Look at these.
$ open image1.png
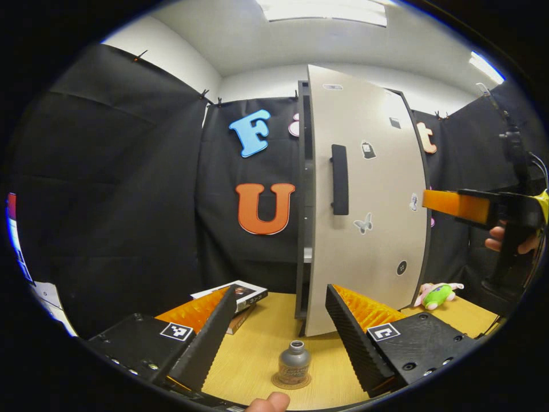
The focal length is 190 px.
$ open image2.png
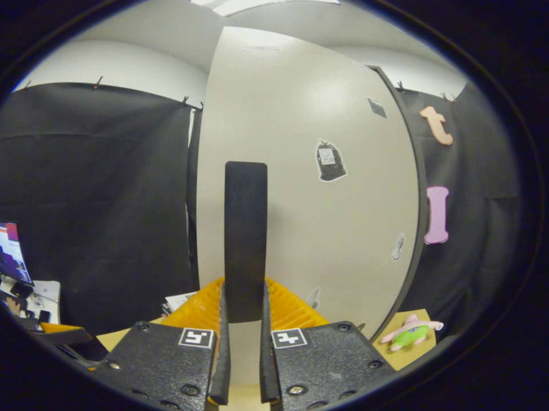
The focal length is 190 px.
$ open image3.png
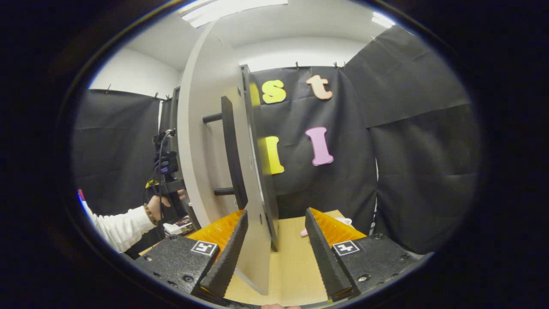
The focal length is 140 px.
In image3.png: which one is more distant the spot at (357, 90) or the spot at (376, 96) Probably the spot at (357, 90).
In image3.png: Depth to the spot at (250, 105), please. Depth: 0.468 m.
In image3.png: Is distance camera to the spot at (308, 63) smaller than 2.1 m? Yes.
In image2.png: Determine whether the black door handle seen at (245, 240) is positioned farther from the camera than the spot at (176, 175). No.
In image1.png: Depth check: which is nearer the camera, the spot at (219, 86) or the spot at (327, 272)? That would be the spot at (327, 272).
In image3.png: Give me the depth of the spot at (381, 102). Roughly 0.668 m.
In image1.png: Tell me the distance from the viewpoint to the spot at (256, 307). About 0.665 m.
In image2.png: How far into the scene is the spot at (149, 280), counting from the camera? Approximately 0.813 m.
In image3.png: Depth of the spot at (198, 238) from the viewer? Roughly 0.075 m from the viewpoint.
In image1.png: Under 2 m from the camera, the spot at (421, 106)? Yes.
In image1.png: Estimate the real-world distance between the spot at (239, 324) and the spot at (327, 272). Approximately 0.451 m.
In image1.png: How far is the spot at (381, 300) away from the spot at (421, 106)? Somewhere around 1.661 m.
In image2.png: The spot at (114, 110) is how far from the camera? 0.630 m or so.
